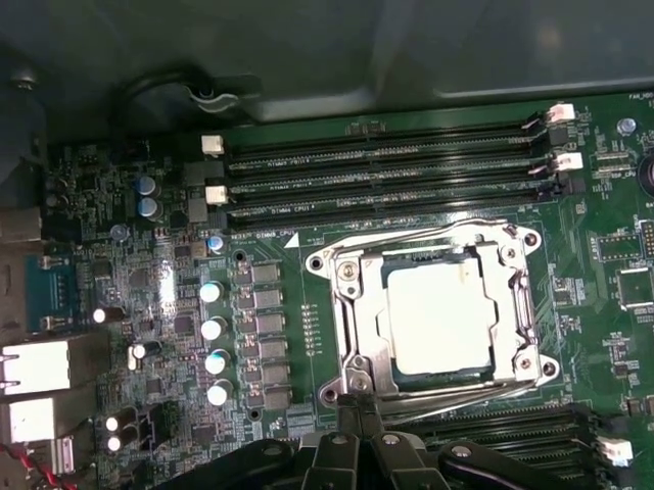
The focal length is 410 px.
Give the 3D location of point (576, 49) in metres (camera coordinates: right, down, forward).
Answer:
(0.092, -0.074, 0.147)

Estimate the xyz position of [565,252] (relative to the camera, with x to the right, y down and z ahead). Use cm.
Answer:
(10.5, 0.1, 17.6)

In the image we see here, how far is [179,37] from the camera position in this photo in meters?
0.12

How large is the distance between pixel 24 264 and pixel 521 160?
21.0 cm

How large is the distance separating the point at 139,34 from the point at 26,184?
84 mm

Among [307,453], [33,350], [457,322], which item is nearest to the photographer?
[307,453]

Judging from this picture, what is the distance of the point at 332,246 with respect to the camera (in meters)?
0.17

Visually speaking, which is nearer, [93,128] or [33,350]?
[33,350]

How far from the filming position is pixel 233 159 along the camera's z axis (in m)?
0.17

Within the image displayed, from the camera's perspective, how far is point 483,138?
17.7 centimetres

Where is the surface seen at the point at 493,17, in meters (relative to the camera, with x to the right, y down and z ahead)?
(0.051, -0.072, 0.123)

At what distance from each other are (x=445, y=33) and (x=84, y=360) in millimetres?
171

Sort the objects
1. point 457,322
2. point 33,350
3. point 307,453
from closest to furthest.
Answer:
point 307,453
point 33,350
point 457,322

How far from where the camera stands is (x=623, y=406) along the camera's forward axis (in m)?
0.17

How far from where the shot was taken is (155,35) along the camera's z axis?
0.388 ft

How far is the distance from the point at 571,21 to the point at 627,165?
0.09 metres

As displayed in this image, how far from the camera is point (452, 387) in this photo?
0.545ft

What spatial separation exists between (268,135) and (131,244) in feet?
0.25

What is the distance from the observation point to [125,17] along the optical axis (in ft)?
0.36

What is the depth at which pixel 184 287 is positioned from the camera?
0.558 feet

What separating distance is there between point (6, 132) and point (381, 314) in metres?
0.14

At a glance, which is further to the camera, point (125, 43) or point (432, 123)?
point (432, 123)

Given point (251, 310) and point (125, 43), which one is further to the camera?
point (251, 310)
